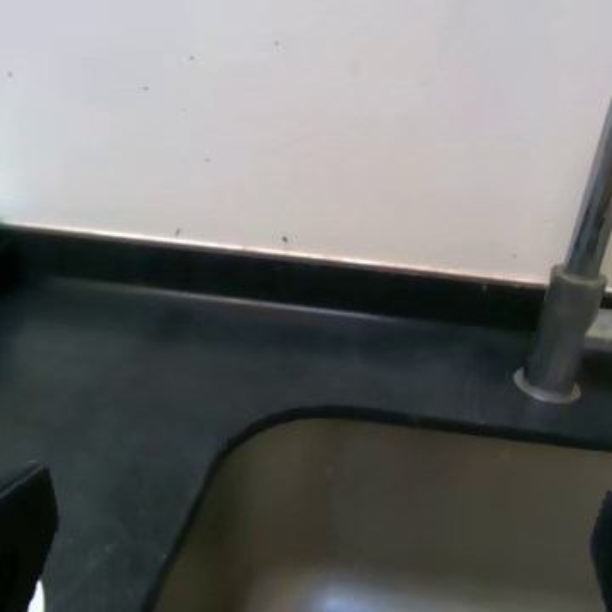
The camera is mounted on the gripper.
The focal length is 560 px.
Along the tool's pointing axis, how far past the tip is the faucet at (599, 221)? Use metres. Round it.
0.28 m
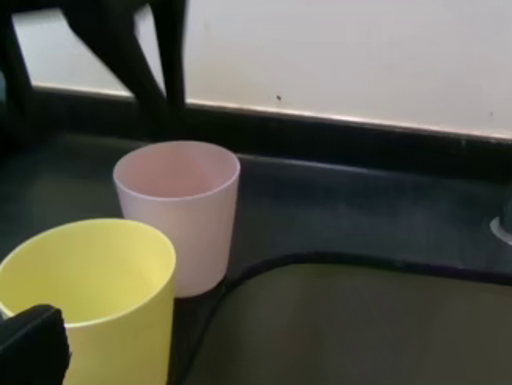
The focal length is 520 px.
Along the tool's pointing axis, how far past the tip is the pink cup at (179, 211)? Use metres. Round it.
0.18 m
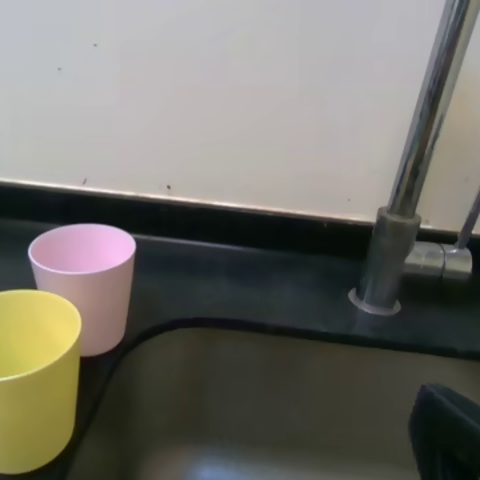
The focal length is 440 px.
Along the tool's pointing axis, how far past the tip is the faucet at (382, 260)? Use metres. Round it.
0.27 m
